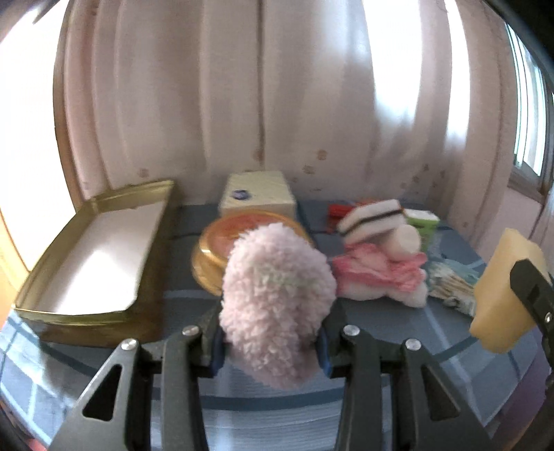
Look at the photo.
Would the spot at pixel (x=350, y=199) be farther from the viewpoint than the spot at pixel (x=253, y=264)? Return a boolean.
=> true
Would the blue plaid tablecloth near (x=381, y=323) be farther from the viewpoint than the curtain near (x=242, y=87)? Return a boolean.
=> false
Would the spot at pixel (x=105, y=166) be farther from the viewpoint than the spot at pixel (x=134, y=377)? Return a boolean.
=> true
